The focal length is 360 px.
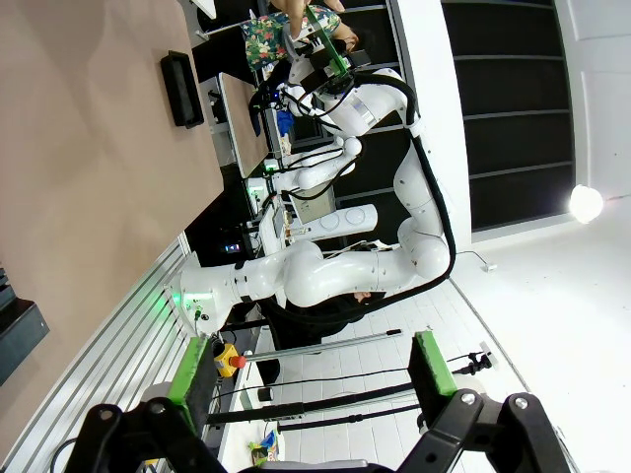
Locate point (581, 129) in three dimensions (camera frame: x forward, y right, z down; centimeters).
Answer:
(438.7, 429.8, -181.6)

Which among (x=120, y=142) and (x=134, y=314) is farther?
(x=134, y=314)

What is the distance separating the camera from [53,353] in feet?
0.915

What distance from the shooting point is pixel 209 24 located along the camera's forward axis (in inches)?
152.41

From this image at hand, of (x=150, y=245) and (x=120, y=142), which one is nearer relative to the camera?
(x=120, y=142)

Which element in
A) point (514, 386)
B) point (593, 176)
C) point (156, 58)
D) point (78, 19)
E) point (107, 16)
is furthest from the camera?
point (593, 176)

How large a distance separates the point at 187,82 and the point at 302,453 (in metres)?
2.690

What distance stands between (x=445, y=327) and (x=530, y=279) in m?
1.422

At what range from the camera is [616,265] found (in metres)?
3.502

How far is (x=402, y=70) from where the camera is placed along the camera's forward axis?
14.210 ft

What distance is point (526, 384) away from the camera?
2.469m

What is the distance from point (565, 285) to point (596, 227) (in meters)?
1.966

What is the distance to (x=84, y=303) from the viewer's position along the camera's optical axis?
1.154ft

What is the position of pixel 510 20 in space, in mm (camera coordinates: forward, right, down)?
(3986, 2911, -3301)

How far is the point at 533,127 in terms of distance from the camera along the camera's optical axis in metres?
4.558

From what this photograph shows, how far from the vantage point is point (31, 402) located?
226mm

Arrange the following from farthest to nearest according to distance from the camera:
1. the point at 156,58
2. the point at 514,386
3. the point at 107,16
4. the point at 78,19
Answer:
1. the point at 514,386
2. the point at 156,58
3. the point at 107,16
4. the point at 78,19

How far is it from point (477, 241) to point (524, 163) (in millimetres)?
1455

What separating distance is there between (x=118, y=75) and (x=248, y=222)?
155.8 centimetres

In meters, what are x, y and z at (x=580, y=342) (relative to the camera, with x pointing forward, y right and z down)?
(2.689, 2.591, 0.976)

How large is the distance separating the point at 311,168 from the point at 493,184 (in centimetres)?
389.5

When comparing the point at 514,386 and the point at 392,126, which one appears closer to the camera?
the point at 514,386

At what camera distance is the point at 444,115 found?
170.43 inches
